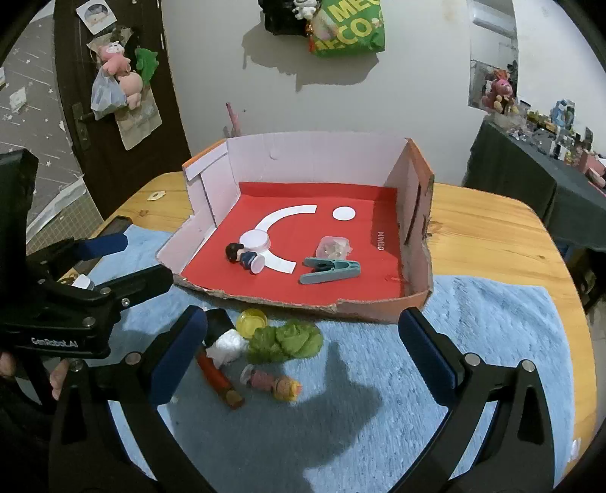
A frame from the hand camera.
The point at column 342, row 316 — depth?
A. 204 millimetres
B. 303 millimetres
A.
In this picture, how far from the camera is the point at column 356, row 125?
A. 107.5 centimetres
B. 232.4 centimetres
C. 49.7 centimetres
A.
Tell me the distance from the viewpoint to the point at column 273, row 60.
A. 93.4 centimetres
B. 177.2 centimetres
A.
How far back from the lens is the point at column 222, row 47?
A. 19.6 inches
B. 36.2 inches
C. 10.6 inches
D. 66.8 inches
B.
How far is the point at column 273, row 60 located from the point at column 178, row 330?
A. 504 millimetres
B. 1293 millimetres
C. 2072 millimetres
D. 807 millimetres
B.
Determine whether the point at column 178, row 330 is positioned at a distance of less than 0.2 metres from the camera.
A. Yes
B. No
A.
